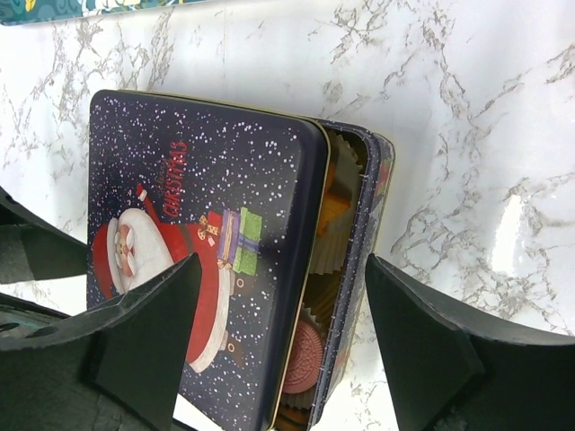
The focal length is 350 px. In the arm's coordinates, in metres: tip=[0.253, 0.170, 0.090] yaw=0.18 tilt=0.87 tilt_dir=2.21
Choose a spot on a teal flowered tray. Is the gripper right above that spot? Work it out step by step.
Teal flowered tray: at (42, 13)
Where the gripper would land: (288, 262)
Offset right in the picture ~ -0.283 m
Offset up in the picture ~ 0.188 m
Picture right, in the arm's axes = (cos(yaw), sin(yaw)) = (cos(0.18), sin(0.18)) = (0.984, 0.179)
Picture up, in the arm's axes = (-sin(yaw), cos(yaw)) = (-0.179, 0.984)
Move = offset right * picture right + offset up * picture up = -0.283 * (0.984, 0.179) + 0.188 * (-0.179, 0.984) = (-0.312, 0.134) m
Goal = tip + move = (0.253, 0.170) + (-0.312, 0.134) = (-0.059, 0.304) m
Length of the move = sqrt((-0.312)**2 + 0.134**2) = 0.340 m
Lined up (within 0.02 m)? 0.340 >= 0.02, so no
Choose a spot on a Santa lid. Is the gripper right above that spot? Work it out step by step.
Santa lid: at (106, 269)
Where the gripper would land: (288, 262)
Offset right in the picture ~ -0.142 m
Offset up in the picture ~ -0.024 m
Picture right, in the arm's axes = (cos(yaw), sin(yaw)) = (cos(0.18), sin(0.18)) = (0.984, 0.179)
Picture up, in the arm's axes = (-sin(yaw), cos(yaw)) = (-0.179, 0.984)
Move = offset right * picture right + offset up * picture up = -0.142 * (0.984, 0.179) + (-0.024) * (-0.179, 0.984) = (-0.135, -0.049) m
Goal = tip + move = (0.253, 0.170) + (-0.135, -0.049) = (0.118, 0.121) m
Length of the move = sqrt((-0.135)**2 + (-0.049)**2) = 0.144 m
Lined up (within 0.02 m)? 0.144 >= 0.02, so no
